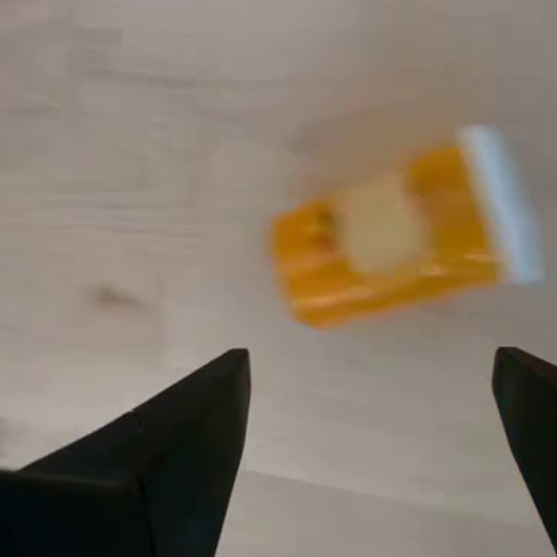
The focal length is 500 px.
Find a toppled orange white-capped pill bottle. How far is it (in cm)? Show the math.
Pixel: (421, 234)
Opposite edges: (388, 171), (417, 301)
Span in pixels = sqrt((417 - 388)^2 + (301 - 171)^2) = 133 px
Real span: about 3.5 cm
Depth = focal length * real span / span in pixels = 500 * 3.5 / 133 = 13.2 cm
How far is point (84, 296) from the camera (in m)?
0.196
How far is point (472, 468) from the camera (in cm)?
20.7
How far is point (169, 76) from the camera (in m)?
0.159
